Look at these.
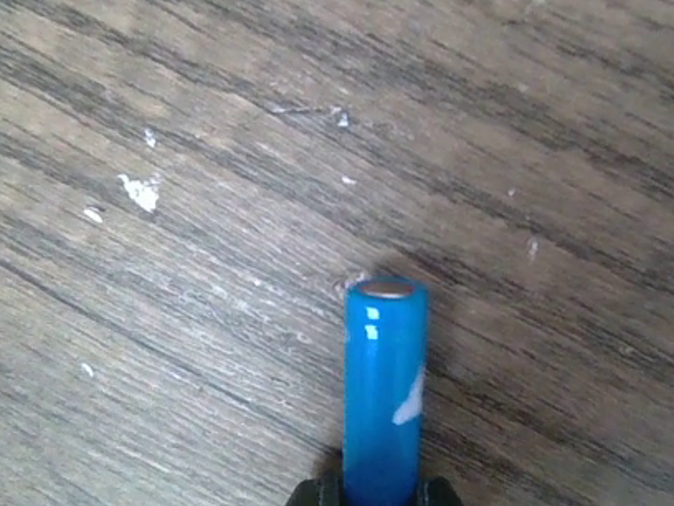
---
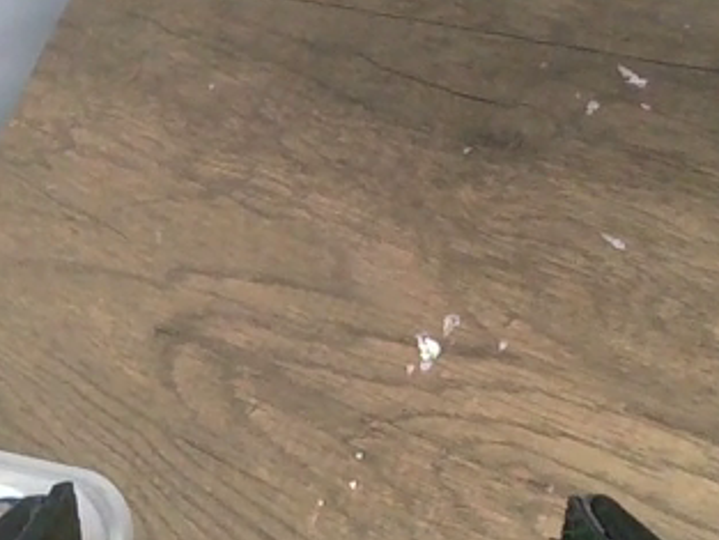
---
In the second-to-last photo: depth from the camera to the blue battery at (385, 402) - 0.079 meters
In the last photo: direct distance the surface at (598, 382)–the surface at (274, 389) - 0.145 meters
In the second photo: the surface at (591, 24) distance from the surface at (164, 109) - 0.240 meters
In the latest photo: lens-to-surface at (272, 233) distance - 0.433 meters
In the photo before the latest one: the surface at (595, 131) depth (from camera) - 0.076 meters
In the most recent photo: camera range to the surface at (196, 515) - 0.407 meters
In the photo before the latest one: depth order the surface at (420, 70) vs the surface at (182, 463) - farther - the surface at (182, 463)
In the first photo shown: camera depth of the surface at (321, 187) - 0.086 meters
